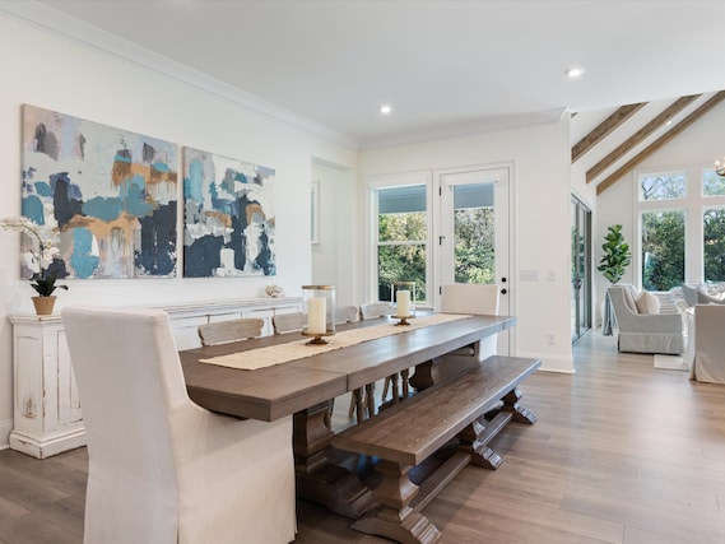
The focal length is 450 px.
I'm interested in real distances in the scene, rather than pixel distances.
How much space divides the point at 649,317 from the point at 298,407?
6088 millimetres

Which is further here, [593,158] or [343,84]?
[593,158]

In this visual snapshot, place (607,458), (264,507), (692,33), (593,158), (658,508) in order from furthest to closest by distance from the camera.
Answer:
1. (593,158)
2. (692,33)
3. (607,458)
4. (658,508)
5. (264,507)

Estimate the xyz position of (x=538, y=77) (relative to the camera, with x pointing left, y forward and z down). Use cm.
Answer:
(-159, 404, -176)

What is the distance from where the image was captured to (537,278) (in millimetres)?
5081

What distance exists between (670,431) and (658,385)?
1.48 metres

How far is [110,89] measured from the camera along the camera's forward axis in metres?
3.43

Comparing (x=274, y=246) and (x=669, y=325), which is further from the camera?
(x=669, y=325)

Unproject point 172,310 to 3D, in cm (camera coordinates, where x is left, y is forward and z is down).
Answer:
(139, 336, 28)

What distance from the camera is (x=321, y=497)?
213cm

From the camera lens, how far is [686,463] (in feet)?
8.30

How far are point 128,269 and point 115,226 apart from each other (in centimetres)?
33

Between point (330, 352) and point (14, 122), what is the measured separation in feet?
8.41

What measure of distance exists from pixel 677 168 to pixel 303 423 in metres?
9.27

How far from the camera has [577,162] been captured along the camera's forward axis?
7032 millimetres

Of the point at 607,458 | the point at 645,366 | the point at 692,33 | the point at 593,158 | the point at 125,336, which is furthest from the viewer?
the point at 593,158

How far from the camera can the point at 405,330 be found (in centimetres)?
283

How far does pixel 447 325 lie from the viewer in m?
3.08

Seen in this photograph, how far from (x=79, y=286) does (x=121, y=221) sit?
1.84 ft

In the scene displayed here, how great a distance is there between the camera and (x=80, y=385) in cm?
166

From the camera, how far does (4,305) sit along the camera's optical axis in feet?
9.42

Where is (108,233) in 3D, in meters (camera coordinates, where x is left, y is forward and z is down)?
(1.85, 3.37, -0.28)
